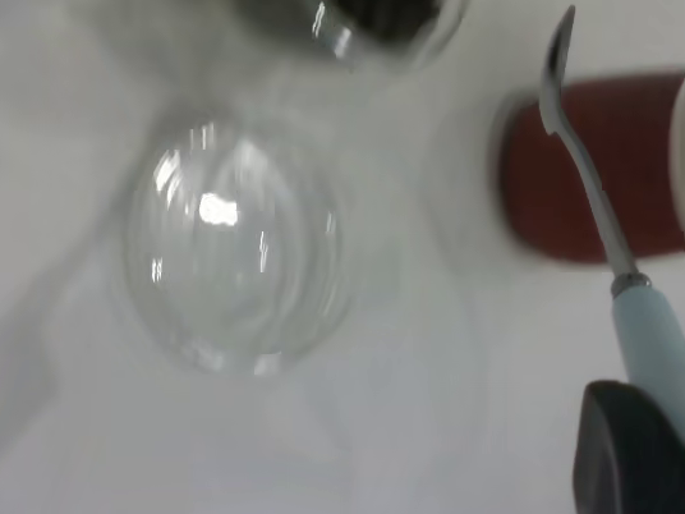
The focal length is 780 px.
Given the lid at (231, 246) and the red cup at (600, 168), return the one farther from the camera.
the red cup
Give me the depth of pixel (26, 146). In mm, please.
about 229 millimeters
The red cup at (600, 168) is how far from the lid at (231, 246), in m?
about 0.181 meters
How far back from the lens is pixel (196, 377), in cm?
about 26.7 centimeters
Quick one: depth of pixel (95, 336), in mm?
about 242 millimeters
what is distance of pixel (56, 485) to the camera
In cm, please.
about 23.3 centimeters
